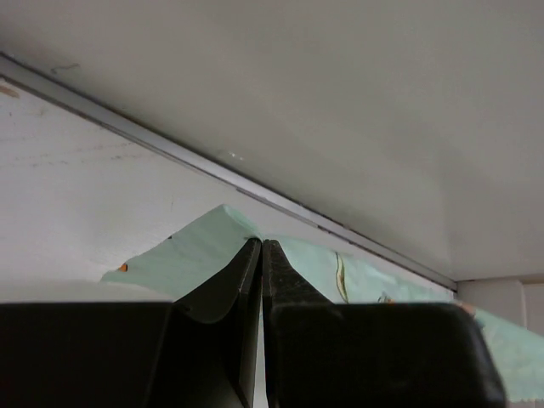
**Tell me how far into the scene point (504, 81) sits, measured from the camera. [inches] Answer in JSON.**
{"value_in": 12.5}

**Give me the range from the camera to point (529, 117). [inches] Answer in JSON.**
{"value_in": 13.9}

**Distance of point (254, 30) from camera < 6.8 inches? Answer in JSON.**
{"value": false}

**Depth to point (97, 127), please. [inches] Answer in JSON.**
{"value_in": 17.8}

